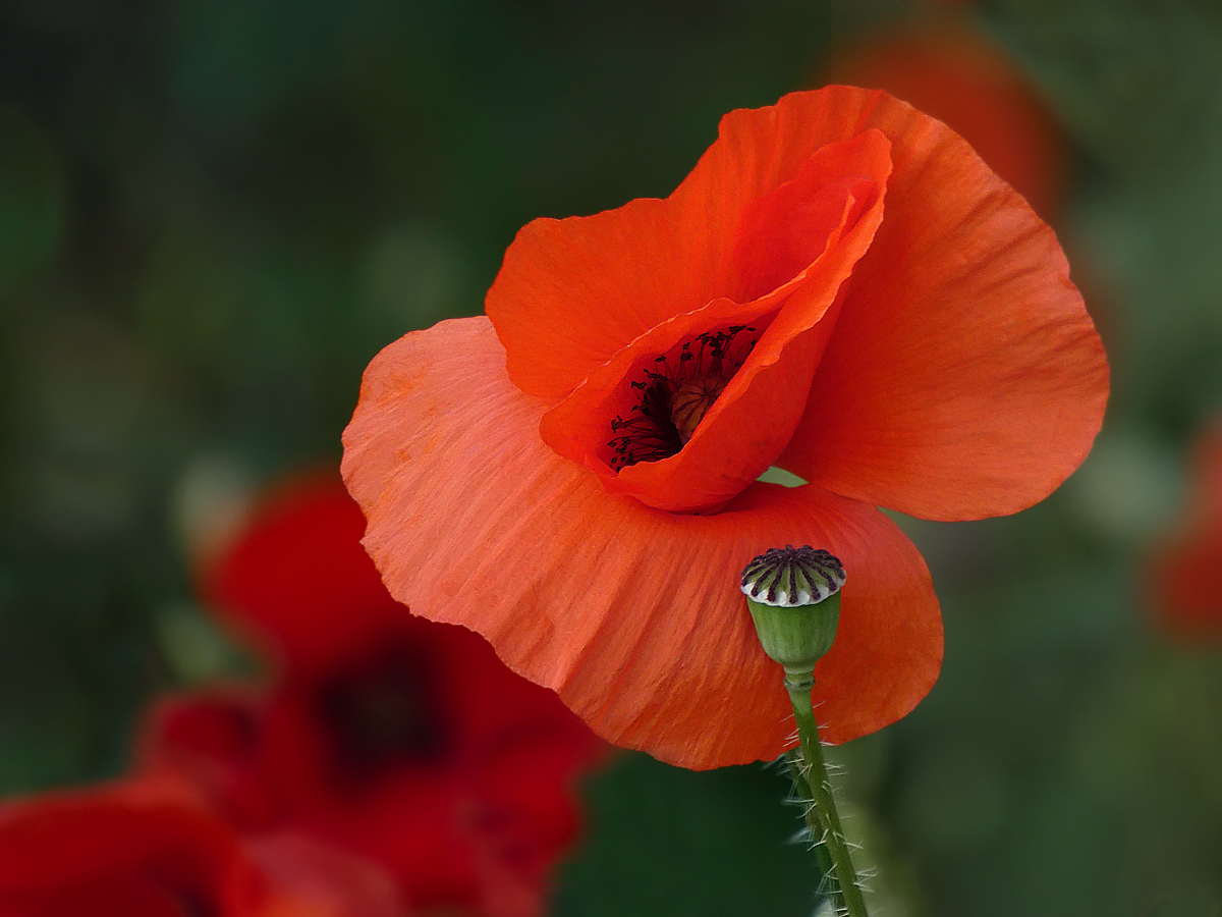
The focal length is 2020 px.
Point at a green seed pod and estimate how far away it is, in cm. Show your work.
Pixel: (794, 604)
Edges: (789, 545), (800, 673)
Size in the image = √((800 − 789)² + (673 − 545)²) = 128 px
True size ≈ 1.3 cm
Distance = focal length × true size ÷ size in the image = 2020 × 1.3 ÷ 128 = 20.5 cm
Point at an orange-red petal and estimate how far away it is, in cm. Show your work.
Pixel: (617, 568)
Edges: (348, 435), (910, 704)
Size in the image = √((910 − 348)² + (704 − 435)²) = 623 px
True size ≈ 6.8 cm
Distance = focal length × true size ÷ size in the image = 2020 × 6.8 ÷ 623 = 22.0 cm
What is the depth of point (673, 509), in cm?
22.7
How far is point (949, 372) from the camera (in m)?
0.223
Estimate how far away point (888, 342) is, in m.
0.227
